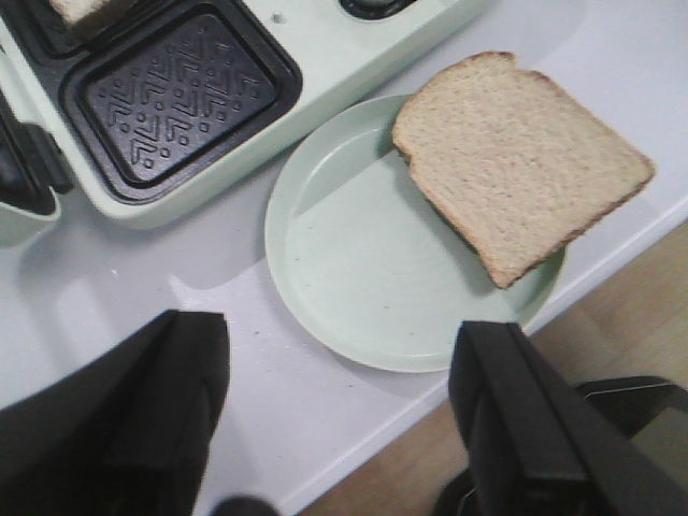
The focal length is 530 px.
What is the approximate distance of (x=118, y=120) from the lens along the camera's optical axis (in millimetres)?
335

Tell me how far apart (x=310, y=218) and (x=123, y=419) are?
0.273 m

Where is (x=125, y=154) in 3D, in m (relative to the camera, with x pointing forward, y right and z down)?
(0.325, -0.135, -0.049)

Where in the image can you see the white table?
[130,324]

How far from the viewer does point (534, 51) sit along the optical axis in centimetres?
38.5

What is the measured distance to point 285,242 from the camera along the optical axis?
0.344m

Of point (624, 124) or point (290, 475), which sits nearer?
point (290, 475)

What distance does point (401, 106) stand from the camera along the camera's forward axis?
36.1 cm

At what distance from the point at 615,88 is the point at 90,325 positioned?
0.388 metres

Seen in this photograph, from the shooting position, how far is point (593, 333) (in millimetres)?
1095

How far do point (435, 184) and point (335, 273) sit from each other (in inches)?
3.30

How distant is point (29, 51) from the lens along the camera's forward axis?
1.173 feet

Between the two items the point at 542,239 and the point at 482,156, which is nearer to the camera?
the point at 542,239

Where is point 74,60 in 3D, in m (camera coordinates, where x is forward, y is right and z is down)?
(0.350, -0.178, -0.114)

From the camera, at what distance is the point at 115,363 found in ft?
0.283

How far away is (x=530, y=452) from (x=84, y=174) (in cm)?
31.2

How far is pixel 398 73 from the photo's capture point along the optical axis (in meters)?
0.388

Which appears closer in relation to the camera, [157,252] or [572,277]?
[572,277]

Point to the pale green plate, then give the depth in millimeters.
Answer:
[356,290], 329 millimeters
